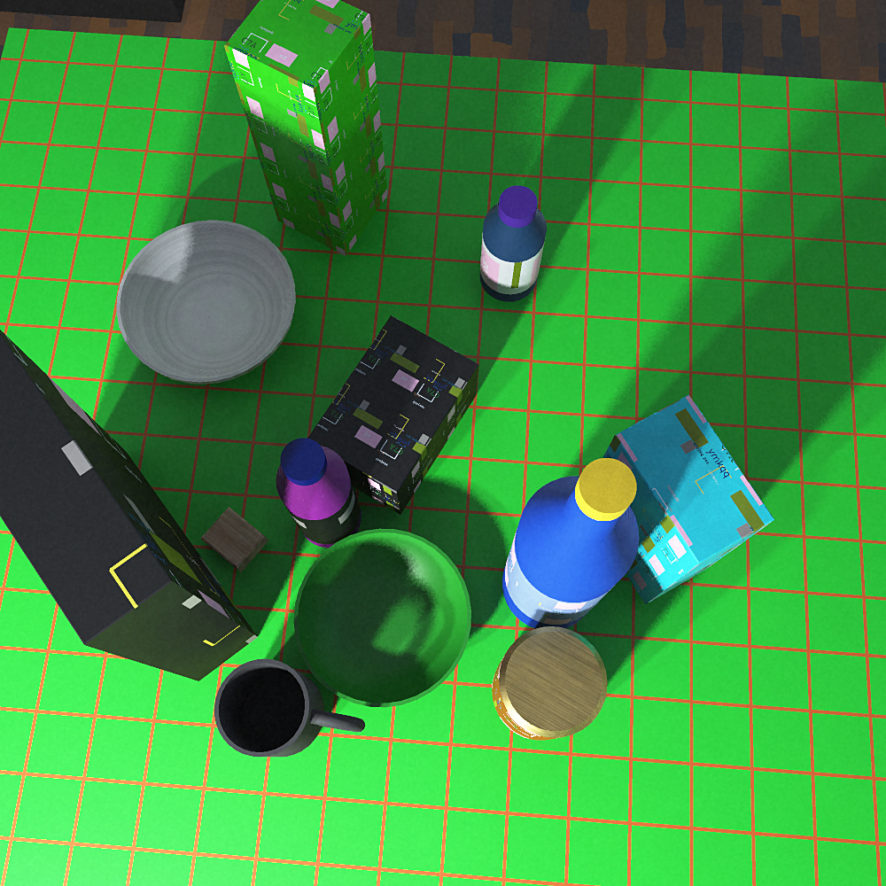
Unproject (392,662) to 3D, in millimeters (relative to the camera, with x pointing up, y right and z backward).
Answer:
(-173, -39, -774)

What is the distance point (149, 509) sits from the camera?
0.68 meters

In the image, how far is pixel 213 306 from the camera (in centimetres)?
86.8

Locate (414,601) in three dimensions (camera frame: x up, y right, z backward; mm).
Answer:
(-127, -23, -788)

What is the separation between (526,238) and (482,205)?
13.5cm

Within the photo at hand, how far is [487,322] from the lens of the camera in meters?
0.87

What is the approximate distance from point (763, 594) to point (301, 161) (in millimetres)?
505

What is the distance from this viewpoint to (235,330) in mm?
861

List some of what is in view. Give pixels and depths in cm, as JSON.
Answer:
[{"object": "mug", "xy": [273, 711], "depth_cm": 76.2}, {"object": "can", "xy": [549, 684], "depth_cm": 66.5}]

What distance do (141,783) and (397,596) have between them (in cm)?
24.0

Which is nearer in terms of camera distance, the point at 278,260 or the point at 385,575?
the point at 385,575

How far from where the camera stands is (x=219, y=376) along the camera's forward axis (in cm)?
80.8

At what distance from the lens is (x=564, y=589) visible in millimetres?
607

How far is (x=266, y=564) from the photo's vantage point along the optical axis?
2.630 ft

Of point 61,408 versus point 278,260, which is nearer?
point 61,408

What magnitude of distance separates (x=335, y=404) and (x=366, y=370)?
1.45 inches

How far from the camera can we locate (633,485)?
510 mm

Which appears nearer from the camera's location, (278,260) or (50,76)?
(278,260)
